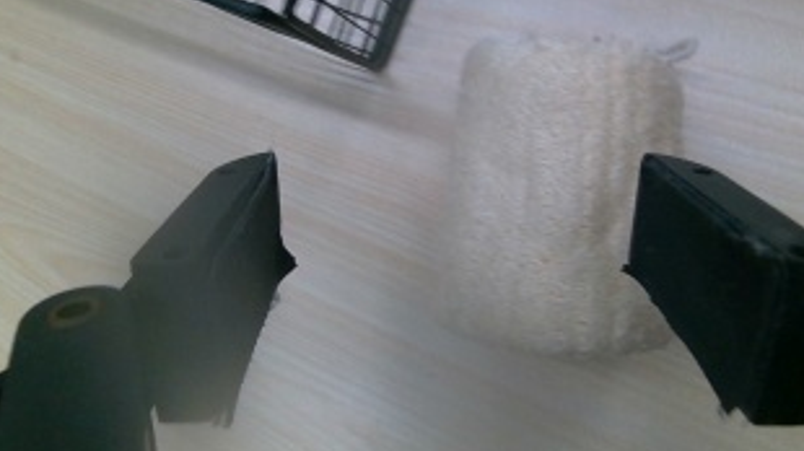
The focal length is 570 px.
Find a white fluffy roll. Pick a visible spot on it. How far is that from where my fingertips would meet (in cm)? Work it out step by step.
Where the fingertips would meet: at (450, 187), depth ≈ 11.2 cm
White fluffy roll: at (569, 102), depth ≈ 14.0 cm
Ahead = object depth - fingertip depth = 14.0 - 11.2 = 2.8 cm
Right of the fingertips ≈ 3.2 cm
Down from the fingertips ≈ -2.0 cm
Distance = sqrt(ahead^2 + right^2 + down^2) = sqrt(2.8^2 + 3.2^2 + (-2.0)^2) = 4.7 cm
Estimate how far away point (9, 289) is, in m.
0.257
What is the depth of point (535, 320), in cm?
14.3
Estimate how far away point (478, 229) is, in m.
0.149
